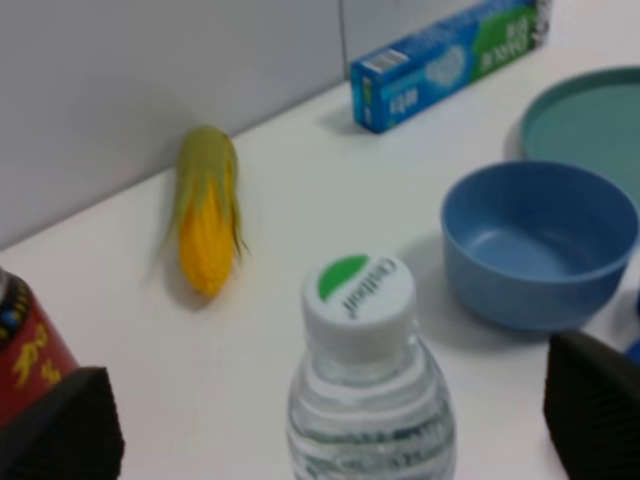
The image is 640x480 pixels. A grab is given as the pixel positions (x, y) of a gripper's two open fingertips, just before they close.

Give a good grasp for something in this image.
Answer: [[166, 221], [254, 205]]

